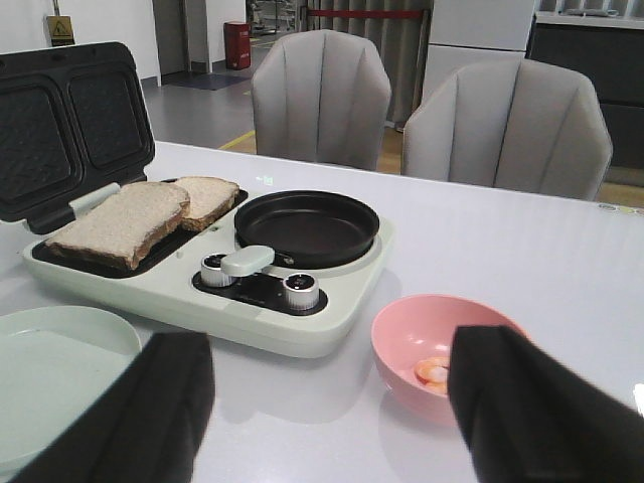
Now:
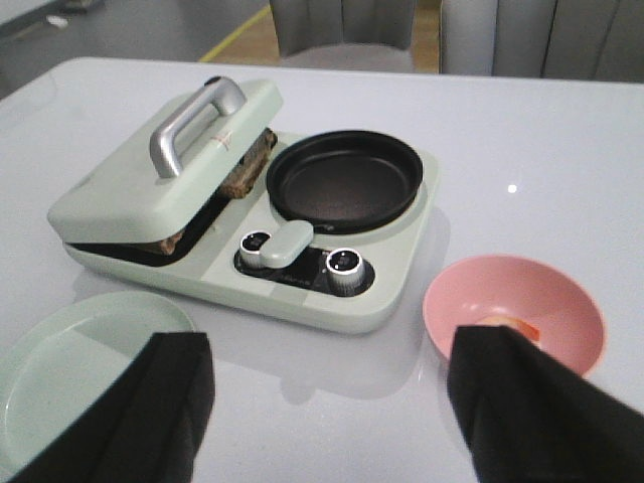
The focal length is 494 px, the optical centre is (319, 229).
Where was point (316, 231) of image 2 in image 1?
[276, 259]
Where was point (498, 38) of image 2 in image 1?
[453, 163]
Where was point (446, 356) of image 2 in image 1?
[390, 369]
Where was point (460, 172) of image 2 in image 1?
[413, 245]
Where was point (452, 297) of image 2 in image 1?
[399, 329]
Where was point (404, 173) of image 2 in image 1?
[361, 229]
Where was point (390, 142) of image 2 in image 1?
[351, 203]
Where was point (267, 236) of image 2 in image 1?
[228, 258]
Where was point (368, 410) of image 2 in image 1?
[309, 432]
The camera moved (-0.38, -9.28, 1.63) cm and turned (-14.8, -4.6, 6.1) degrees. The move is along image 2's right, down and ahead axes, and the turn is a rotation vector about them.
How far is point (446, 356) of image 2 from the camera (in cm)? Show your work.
Match in image 1: (390, 369)
Lens distortion: small
With the camera's turn undone = (390, 369) rotated by (14.8, 4.6, -6.1) degrees = (435, 229)
Shift in y = 229 - 356 = -127 px
Pixels from centre = 229 - 229 = 0 px
Depth = (focal length · move down - pixels from centre · move ahead) / shift = (494 · (-9.28) - 0 · 1.63) / (-127) = (-4584.32 - 0) / (-127) = -4584.32 / (-127) = 36.1 cm
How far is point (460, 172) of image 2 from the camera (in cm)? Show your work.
Match in image 1: (413, 245)
Lens distortion: small
With the camera's turn undone = (413, 245) rotated by (14.8, 4.6, -6.1) degrees = (452, 102)
Shift in y = 102 - 172 = -70 px
Pixels from centre = 102 - 229 = -127 px
Depth = (focal length · move down - pixels from centre · move ahead) / shift = (494 · (-9.28) - (-127) · 1.63) / (-70) = (-4584.32 - (-207.01)) / (-70) = -4377.31 / (-70) = 62.5 cm
